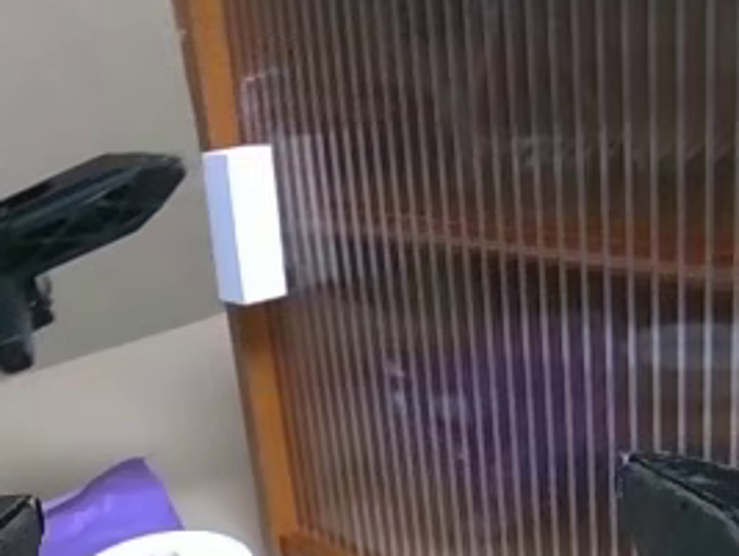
pixel column 377, row 42 distance to camera: 33.1 centimetres.
pixel column 557, row 23 distance to camera: 28.1 centimetres.
pixel column 20, row 333 distance to camera: 39.7 centimetres.
pixel column 422, row 360 distance to camera: 34.3 centimetres.
pixel column 391, row 322 distance to camera: 35.0 centimetres.
pixel column 502, row 424 distance to camera: 32.0 centimetres.
